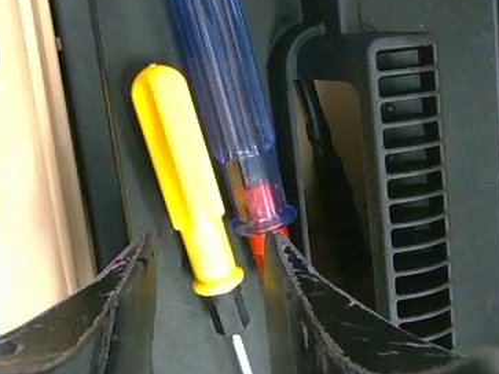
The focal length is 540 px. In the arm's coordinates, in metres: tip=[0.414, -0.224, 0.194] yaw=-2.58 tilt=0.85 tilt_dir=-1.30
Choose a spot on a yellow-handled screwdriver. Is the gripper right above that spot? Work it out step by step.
Yellow-handled screwdriver: at (161, 95)
Where the gripper would land: (177, 230)
Gap right in the image ≈ -0.006 m
Gap up in the image ≈ 0.045 m
Image right, in the arm's axes = (cos(yaw), sin(yaw)) = (cos(-2.58), sin(-2.58)) = (-0.846, -0.533)
Image up, in the arm's axes = (-sin(yaw), cos(yaw)) = (0.533, -0.846)
Move = gap right * image right + gap up * image up = -0.006 * (-0.846, -0.533) + 0.045 * (0.533, -0.846) = (0.029, -0.035) m
New position = tip + move = (0.414, -0.224) + (0.029, -0.035) = (0.443, -0.259) m
Length of the move = sqrt(0.029^2 + (-0.035)^2) = 0.045 m
Lined up (within 0.02 m)? 0.045 >= 0.02, so no
